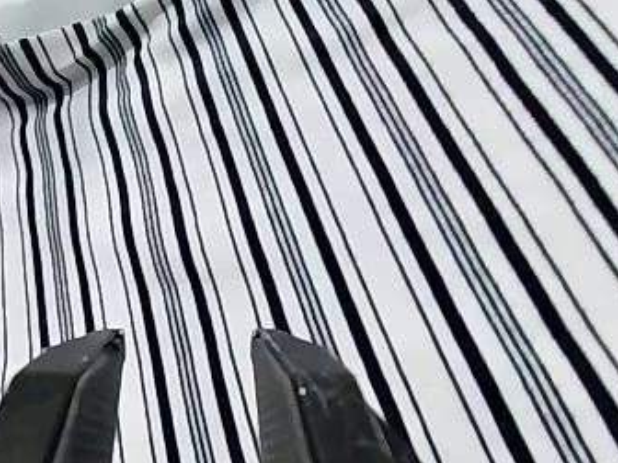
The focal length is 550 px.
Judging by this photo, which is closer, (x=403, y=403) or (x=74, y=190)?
(x=403, y=403)

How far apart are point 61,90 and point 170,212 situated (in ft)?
0.313

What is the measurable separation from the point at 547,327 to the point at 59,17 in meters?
0.250

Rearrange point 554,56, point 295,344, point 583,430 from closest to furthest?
point 295,344, point 583,430, point 554,56

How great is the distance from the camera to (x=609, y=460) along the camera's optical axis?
0.397 feet

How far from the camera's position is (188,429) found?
143 mm

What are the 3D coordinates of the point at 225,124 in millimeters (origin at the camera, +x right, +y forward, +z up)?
(-30, 202, 37)

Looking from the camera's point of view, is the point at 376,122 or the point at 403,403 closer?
the point at 403,403

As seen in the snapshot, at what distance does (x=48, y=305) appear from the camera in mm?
180

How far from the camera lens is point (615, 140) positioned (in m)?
0.159

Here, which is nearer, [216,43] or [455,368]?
[455,368]

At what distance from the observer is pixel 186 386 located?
15.0cm

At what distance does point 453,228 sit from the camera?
0.517 ft

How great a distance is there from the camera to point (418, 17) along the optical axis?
202mm

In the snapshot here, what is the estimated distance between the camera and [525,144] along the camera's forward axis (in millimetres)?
166

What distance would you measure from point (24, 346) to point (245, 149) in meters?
0.101

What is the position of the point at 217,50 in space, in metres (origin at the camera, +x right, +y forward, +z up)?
(-0.035, 0.223, 0.068)

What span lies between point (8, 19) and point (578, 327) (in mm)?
289

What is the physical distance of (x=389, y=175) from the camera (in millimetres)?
172

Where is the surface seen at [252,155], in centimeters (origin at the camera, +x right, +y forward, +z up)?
(-1.9, 19.1, 2.5)

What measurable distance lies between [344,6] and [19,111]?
143 millimetres

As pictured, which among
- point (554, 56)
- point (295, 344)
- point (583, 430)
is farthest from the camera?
point (554, 56)

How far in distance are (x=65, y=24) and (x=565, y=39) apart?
0.206 metres
